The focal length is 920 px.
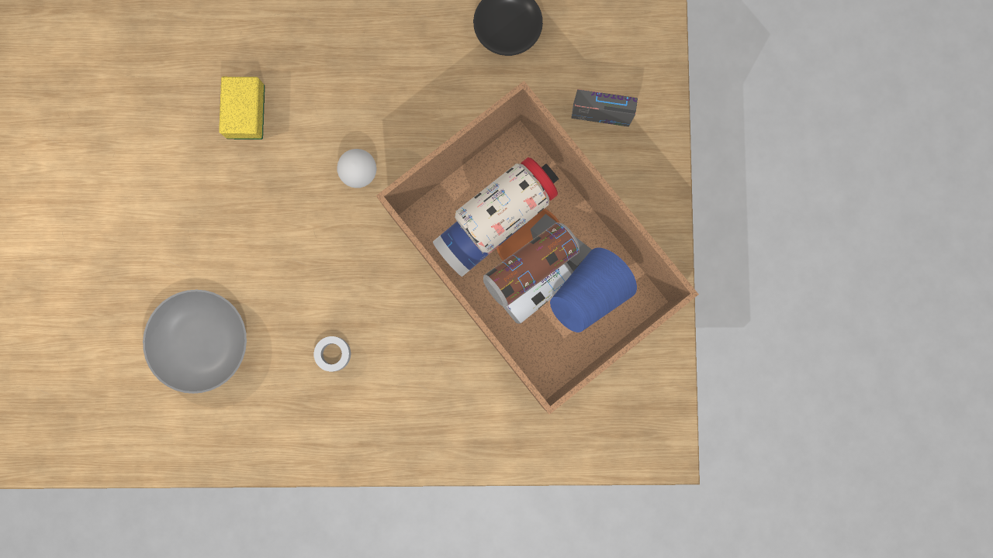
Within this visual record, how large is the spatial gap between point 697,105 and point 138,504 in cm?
164.4

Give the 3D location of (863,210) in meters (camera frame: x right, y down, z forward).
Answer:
(0.887, -0.166, 2.237)

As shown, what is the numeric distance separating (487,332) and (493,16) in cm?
53.2

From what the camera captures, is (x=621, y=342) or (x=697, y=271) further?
(x=697, y=271)

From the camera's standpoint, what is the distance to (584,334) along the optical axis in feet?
4.642

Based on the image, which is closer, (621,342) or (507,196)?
(507,196)

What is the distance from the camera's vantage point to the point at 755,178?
7.363 ft

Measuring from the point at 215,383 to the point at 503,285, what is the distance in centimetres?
48.2

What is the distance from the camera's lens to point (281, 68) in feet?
4.782

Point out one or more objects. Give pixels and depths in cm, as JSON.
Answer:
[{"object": "cup", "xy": [593, 290], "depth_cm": 126.0}, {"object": "jar", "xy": [506, 204], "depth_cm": 125.9}]

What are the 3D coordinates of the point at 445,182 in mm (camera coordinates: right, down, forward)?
(-79, -150, 1437)

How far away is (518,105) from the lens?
134.8 centimetres

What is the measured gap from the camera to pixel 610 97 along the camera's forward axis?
137.8cm

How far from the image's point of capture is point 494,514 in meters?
2.172

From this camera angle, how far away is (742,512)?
2171mm

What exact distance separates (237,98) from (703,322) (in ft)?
4.125

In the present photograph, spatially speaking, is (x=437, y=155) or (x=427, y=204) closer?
(x=437, y=155)

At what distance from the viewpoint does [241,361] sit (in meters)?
1.384
